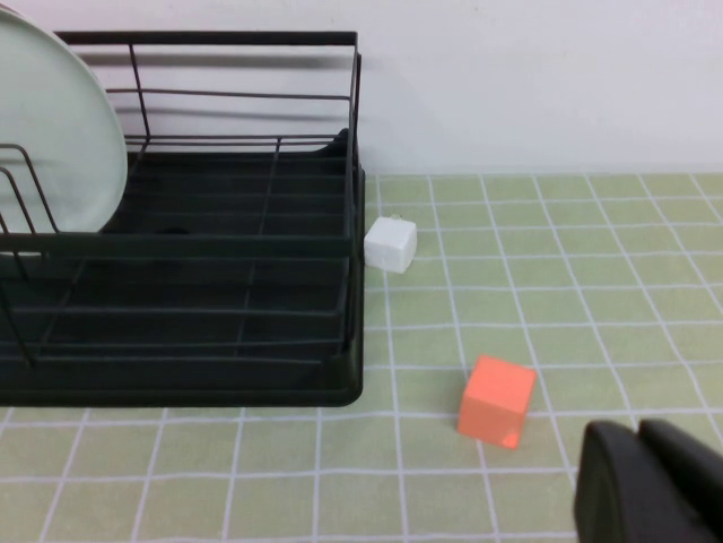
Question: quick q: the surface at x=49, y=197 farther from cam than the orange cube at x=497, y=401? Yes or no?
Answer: Yes

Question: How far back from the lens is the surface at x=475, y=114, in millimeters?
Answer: 668 mm

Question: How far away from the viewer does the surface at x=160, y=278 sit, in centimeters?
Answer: 52.2 cm

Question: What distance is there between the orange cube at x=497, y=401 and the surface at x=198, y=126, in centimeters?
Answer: 41.8 cm

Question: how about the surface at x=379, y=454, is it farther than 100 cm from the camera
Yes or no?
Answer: No

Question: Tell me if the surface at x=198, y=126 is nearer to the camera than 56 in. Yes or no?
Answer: Yes

